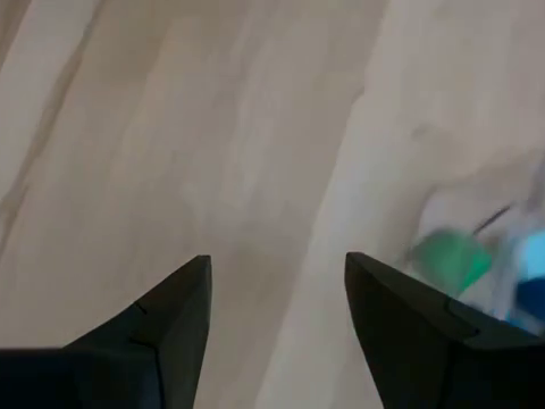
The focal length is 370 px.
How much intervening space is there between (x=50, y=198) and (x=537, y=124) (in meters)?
0.351

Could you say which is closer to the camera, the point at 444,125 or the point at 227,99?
the point at 227,99

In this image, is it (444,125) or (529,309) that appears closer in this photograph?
(529,309)

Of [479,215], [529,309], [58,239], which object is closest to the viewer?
[58,239]

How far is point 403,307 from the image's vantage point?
2.97 inches

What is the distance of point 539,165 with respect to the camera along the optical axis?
0.287 meters

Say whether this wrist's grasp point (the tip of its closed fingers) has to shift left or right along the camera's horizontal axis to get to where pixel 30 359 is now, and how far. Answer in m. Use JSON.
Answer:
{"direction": "left", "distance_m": 0.024}

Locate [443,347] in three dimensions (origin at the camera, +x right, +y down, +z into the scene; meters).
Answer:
(0.028, 0.023, 0.063)

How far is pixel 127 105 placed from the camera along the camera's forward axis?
0.242m

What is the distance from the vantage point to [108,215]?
233 mm

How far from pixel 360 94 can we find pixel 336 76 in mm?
21

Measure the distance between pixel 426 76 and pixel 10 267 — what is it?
31.5cm

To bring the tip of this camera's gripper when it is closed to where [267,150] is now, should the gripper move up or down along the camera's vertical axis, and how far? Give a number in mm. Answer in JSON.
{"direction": "up", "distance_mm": 57}

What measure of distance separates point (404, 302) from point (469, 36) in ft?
0.928

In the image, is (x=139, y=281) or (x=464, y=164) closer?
(x=139, y=281)

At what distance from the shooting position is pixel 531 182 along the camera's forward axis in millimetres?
285

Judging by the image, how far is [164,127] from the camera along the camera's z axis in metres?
0.244

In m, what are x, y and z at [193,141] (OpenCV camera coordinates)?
(-0.054, -0.043, 0.247)

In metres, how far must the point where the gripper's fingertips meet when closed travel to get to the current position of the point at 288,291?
0.145

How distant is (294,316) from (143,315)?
19.3 cm

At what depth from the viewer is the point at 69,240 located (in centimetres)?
22.8

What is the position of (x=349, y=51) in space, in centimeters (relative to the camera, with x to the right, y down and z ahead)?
(5.4, -11.0, 27.1)

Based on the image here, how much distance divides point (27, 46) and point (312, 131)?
20.3cm

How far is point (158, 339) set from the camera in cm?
5.9

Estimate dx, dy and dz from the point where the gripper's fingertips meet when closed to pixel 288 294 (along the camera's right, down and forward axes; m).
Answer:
(0.010, 0.041, 0.139)

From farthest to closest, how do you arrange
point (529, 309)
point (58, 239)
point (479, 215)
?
point (479, 215), point (529, 309), point (58, 239)

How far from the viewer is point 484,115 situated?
28.4 centimetres
